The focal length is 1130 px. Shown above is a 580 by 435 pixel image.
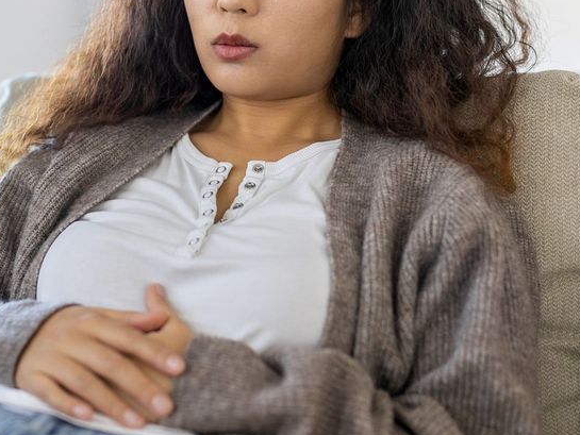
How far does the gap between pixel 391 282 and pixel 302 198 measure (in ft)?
0.44

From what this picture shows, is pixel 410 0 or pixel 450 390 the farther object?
pixel 410 0

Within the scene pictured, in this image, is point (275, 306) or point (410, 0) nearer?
point (275, 306)

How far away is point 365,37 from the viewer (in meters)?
1.28

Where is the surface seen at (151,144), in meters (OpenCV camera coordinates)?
(-0.15, -0.08, 1.25)

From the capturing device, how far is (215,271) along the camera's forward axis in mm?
1061

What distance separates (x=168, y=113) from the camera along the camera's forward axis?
133cm

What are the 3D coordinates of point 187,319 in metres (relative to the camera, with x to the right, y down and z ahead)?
(-0.09, 0.09, 1.04)

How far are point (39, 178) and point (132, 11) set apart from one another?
266 mm

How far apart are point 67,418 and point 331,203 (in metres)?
0.33

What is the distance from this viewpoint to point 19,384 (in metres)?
0.97

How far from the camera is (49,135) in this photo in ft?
4.27

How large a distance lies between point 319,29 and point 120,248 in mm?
320

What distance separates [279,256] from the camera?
106 centimetres

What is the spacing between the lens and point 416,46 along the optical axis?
125 centimetres

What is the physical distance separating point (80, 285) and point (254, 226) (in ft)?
0.59

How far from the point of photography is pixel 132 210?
116cm

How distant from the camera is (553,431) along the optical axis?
1152 millimetres

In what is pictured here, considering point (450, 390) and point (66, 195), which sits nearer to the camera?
point (450, 390)

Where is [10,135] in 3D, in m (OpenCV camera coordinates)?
(-0.34, -0.10, 1.34)

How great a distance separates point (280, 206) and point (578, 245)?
29cm
